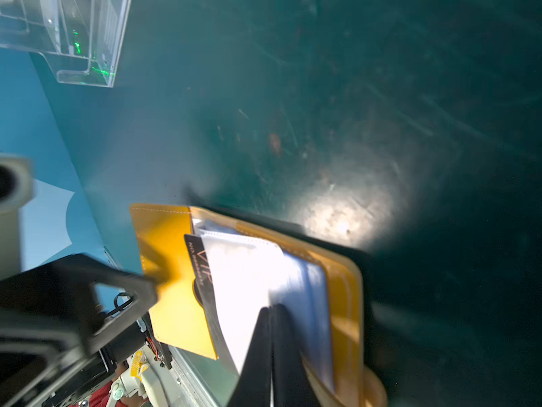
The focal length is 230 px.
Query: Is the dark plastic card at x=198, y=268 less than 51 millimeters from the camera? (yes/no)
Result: No
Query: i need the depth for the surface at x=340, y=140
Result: Approx. 62 millimeters
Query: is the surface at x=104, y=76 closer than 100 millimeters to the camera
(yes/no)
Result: No
